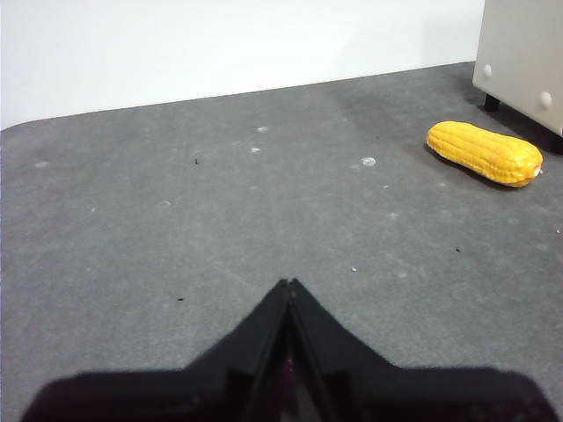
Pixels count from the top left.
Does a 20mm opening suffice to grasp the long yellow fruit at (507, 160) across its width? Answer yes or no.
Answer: No
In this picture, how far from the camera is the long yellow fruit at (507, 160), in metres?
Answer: 0.366m
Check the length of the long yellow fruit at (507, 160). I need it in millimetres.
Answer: 122mm
